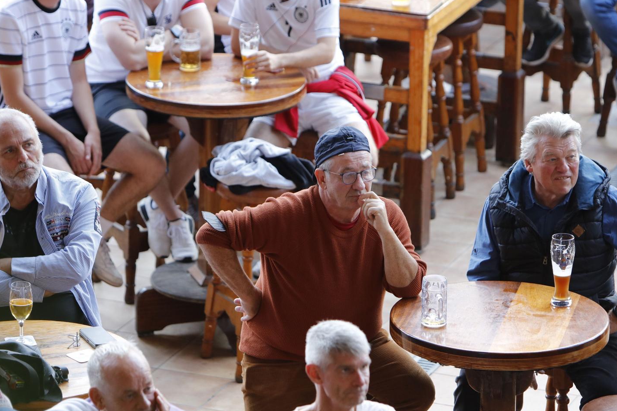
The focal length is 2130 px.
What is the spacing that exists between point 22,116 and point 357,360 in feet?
7.04

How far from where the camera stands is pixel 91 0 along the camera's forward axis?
11.1 meters

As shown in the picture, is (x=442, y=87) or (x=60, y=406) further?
(x=442, y=87)

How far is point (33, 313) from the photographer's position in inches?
276

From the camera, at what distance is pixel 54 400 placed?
18.4 ft

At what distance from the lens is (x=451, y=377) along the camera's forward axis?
337 inches

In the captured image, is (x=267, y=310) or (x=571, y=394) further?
(x=571, y=394)

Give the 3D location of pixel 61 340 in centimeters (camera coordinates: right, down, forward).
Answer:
(-71, 39, 618)

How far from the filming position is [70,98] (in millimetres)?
9450

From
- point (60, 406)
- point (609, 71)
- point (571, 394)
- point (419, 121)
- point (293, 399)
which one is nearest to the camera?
point (60, 406)

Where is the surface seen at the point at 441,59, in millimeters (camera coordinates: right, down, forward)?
(688, -758, 11028)

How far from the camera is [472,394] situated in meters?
6.72

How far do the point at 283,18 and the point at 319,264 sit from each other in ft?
10.8

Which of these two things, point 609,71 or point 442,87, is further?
point 609,71

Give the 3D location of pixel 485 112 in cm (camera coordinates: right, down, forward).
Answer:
(108, -57, 1293)

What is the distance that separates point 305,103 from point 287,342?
323 centimetres

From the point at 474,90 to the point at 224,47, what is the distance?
211 centimetres

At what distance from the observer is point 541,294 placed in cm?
645

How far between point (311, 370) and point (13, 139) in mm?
1889

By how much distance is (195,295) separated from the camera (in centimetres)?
909

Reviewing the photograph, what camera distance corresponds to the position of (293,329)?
6.55 meters

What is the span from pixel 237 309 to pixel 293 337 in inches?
9.3

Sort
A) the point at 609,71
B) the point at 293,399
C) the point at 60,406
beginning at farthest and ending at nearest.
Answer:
1. the point at 609,71
2. the point at 293,399
3. the point at 60,406
